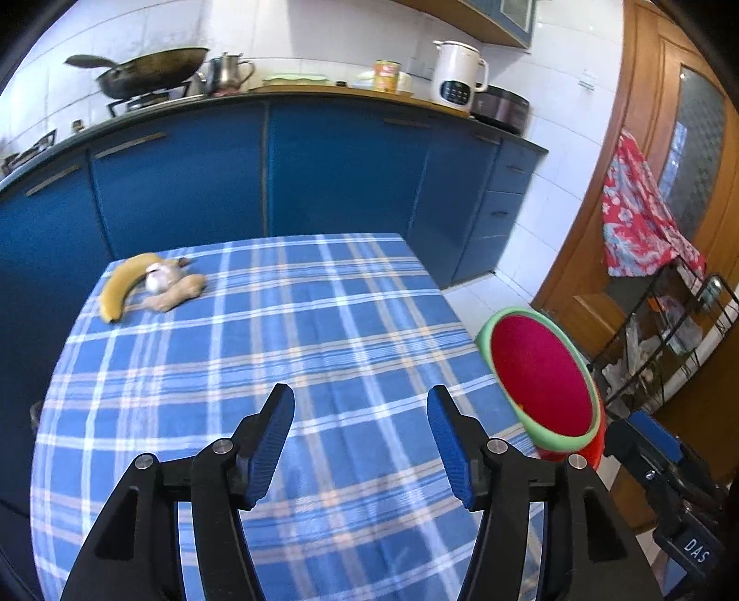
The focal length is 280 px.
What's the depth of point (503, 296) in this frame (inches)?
54.9 in.

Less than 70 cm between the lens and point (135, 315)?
Yes.

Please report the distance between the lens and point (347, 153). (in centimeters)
61.5 cm.

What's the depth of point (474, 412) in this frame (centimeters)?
26.6 cm.

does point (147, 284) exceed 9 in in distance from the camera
Yes.

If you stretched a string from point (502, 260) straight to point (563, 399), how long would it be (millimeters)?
1221 mm.

